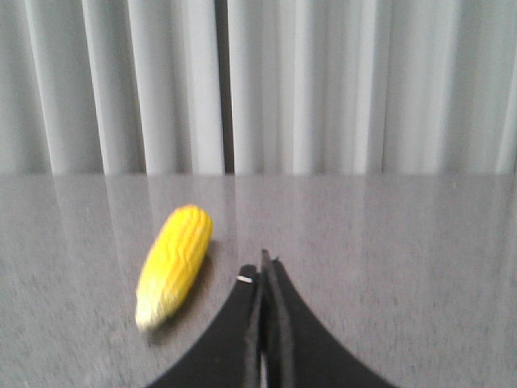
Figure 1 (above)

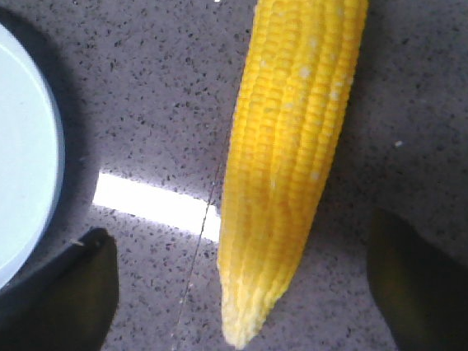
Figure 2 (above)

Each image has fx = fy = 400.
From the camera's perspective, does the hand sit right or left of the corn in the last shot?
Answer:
left
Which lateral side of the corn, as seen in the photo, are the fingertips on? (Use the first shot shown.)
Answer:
right
